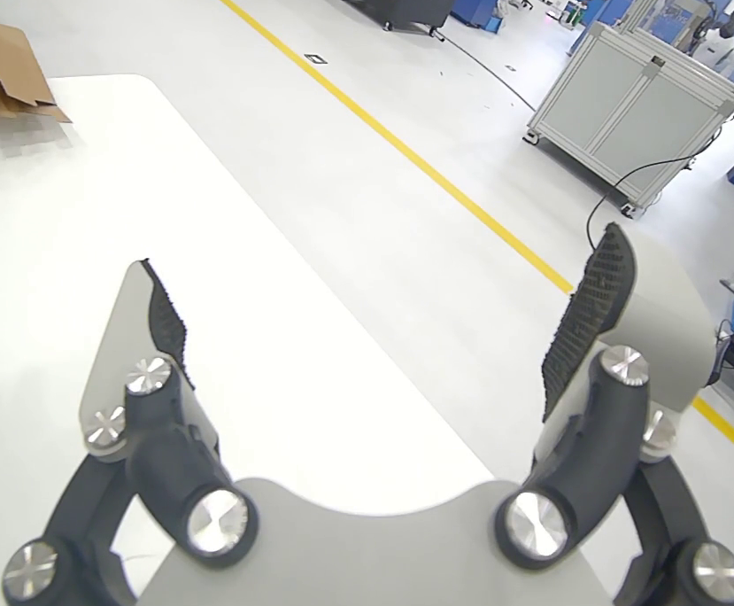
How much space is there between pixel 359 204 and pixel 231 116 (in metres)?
0.697

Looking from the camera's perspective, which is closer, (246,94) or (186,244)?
(186,244)

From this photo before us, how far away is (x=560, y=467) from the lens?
0.225 ft

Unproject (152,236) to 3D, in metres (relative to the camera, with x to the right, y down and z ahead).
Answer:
(-0.256, -0.078, 0.505)

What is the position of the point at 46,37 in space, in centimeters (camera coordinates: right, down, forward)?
(-138.6, -111.8, 166.6)

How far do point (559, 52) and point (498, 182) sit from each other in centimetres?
416.5

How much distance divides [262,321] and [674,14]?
10.420 feet

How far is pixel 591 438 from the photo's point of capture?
0.230ft

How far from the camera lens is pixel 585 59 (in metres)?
2.311

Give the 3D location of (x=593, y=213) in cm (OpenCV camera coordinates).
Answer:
(136.6, -53.6, 245.4)

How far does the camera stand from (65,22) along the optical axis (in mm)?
1776

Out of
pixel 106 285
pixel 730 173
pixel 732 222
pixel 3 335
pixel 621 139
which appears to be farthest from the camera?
pixel 730 173

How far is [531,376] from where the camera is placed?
1446 millimetres

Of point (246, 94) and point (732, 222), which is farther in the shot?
point (732, 222)

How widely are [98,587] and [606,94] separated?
3.014m

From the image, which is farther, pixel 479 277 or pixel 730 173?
pixel 730 173

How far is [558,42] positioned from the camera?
5.228 m

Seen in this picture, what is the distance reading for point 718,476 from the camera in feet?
4.793

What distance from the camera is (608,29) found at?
2202 millimetres

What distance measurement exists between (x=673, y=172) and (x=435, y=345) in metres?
2.109

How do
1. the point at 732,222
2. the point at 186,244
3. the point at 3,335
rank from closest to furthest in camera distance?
the point at 3,335 < the point at 186,244 < the point at 732,222

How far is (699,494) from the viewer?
4.514 feet

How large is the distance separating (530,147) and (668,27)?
1127mm
